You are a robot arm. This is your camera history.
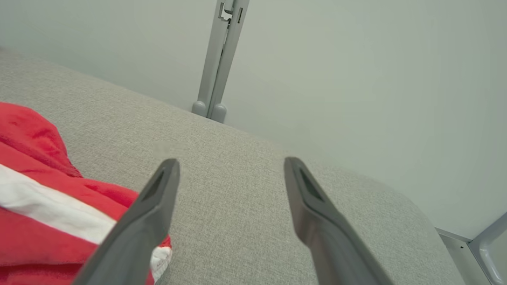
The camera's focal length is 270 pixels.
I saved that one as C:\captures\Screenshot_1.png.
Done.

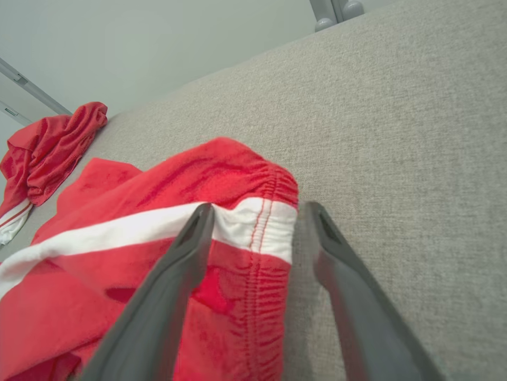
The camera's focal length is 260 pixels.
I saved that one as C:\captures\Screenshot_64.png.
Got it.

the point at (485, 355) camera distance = 3.3 in.
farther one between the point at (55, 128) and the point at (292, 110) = The point at (55, 128).
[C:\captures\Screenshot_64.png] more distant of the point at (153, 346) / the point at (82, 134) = The point at (82, 134).
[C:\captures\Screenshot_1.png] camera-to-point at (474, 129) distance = 27.5 in.
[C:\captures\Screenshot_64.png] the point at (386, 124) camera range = 5.8 in.
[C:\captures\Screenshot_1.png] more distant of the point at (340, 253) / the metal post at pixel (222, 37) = The metal post at pixel (222, 37).
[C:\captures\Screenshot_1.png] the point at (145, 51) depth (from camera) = 26.4 in.
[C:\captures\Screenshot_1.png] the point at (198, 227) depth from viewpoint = 9.5 in.
